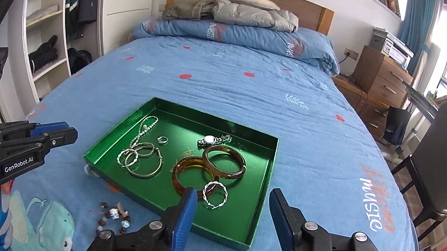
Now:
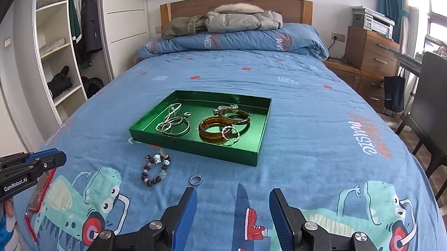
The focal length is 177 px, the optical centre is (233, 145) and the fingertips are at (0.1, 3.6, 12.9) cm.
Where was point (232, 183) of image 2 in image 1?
out of view
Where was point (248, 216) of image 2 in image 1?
out of view
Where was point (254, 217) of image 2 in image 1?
out of view
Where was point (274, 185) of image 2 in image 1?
out of view
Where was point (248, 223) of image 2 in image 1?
out of view
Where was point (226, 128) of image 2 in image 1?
[210, 184]
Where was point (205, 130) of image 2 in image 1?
[180, 180]
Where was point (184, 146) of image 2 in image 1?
[150, 201]
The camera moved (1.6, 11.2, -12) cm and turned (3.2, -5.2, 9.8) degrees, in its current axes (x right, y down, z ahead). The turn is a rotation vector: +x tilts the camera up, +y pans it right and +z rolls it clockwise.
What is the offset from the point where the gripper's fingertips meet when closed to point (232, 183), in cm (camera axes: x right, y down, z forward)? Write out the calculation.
Same point in image 1: out of view, so can't triangulate
Estimated depth ~ 28.6 cm
Right of the camera ~ -0.1 cm
Down from the camera ~ 6.3 cm
Offset = (right, down, depth) - fingertips = (-0.1, 6.3, 28.6) - (0.1, 3.6, 12.9) = (-0.2, 2.7, 15.7) cm
Would the fingertips close on that exact spot? no
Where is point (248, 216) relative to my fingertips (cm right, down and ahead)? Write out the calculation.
Same point in image 1: out of view, so can't triangulate
Estimated depth ~ 24.2 cm
Right of the camera ~ 2.1 cm
Down from the camera ~ 10.3 cm
Offset = (right, down, depth) - fingertips = (2.1, 10.3, 24.2) - (0.1, 3.6, 12.9) = (2.0, 6.7, 11.3) cm
Would the fingertips close on that exact spot? no
